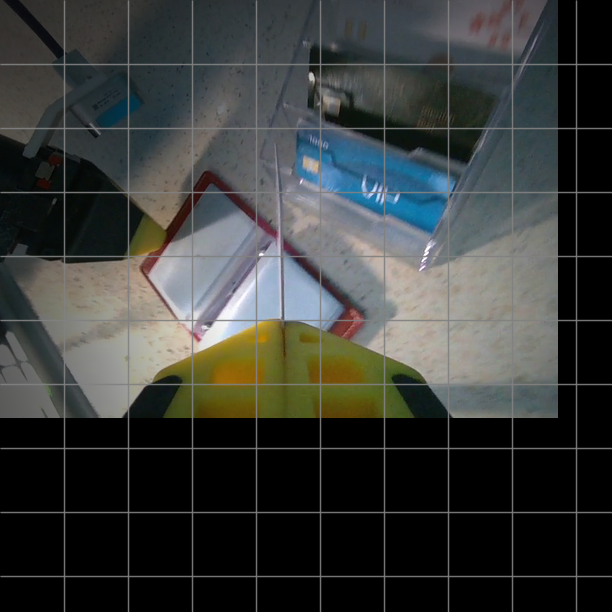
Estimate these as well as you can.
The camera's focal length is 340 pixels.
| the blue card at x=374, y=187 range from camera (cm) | 17.7 |
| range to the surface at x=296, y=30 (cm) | 24.5 |
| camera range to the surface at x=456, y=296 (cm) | 18.3 |
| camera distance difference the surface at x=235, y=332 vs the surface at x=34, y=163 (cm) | 4.7 |
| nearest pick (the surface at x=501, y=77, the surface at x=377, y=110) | surface at x=501, y=77 |
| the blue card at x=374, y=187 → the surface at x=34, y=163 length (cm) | 18.4 |
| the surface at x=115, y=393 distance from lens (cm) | 29.2 |
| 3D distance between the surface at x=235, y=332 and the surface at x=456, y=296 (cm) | 14.1 |
